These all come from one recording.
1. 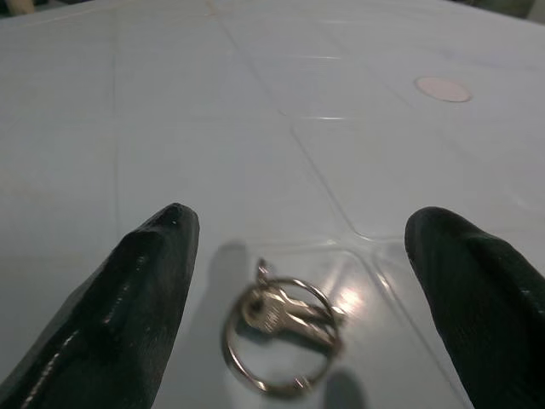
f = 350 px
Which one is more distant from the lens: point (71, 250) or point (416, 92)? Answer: Point (416, 92)
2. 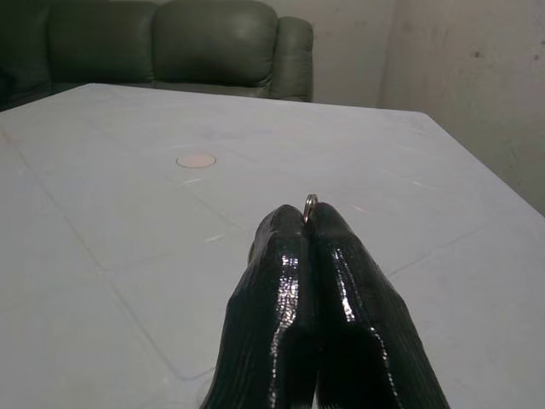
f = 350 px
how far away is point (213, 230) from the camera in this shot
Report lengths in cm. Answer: 31.5 cm
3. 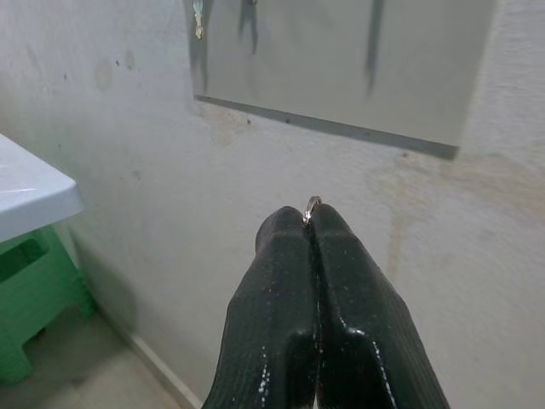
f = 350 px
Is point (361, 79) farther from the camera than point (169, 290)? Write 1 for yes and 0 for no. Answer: 0
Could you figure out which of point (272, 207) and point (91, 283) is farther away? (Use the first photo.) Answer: Point (272, 207)
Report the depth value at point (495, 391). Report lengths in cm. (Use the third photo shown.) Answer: 28.8 cm
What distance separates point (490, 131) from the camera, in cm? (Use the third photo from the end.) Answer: 28.5 cm
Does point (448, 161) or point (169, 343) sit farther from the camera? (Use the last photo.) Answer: Point (169, 343)
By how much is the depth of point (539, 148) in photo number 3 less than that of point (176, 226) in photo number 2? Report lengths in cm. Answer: 10.9 cm
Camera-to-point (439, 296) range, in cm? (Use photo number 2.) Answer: 25.7 cm
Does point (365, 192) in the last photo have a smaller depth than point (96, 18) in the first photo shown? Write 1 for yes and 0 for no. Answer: 1
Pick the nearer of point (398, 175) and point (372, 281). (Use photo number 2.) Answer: Point (372, 281)
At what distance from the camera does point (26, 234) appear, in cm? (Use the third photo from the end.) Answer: 16.1 cm
